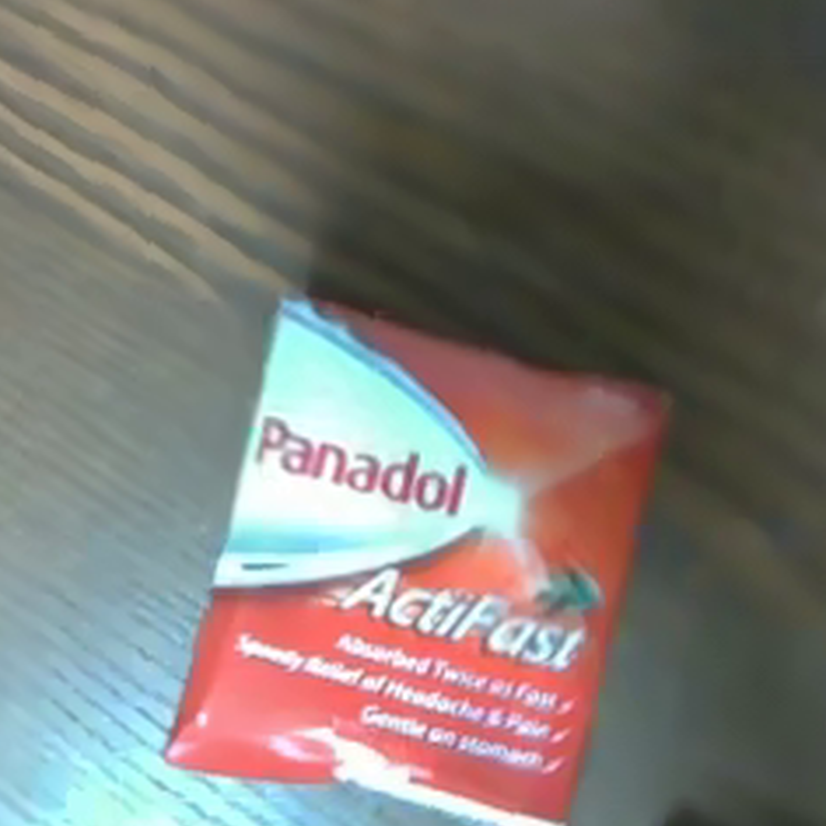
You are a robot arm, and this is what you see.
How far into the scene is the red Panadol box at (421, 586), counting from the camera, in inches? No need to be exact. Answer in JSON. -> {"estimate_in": 8}
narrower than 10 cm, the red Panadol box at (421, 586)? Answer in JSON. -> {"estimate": true}
